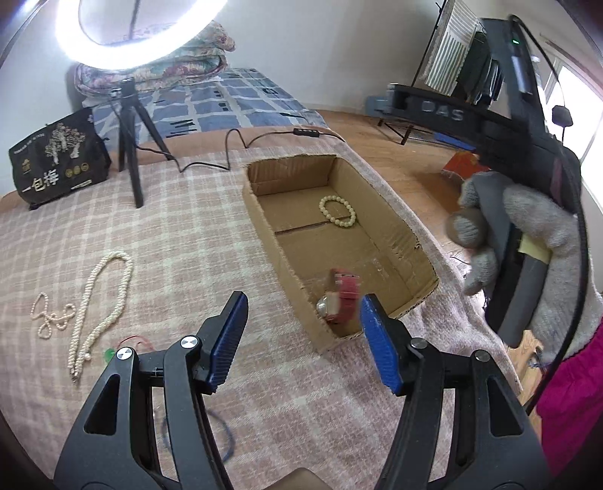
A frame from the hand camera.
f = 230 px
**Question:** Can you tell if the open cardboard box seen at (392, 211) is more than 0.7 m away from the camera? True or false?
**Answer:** false

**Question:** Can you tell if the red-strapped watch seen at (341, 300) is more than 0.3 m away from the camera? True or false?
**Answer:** false

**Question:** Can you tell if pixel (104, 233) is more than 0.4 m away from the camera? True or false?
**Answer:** false

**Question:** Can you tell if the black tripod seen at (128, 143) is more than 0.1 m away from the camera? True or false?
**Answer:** true

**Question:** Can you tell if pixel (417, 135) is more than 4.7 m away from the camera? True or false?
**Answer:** false

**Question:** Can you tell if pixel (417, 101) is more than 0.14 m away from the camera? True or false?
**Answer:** false

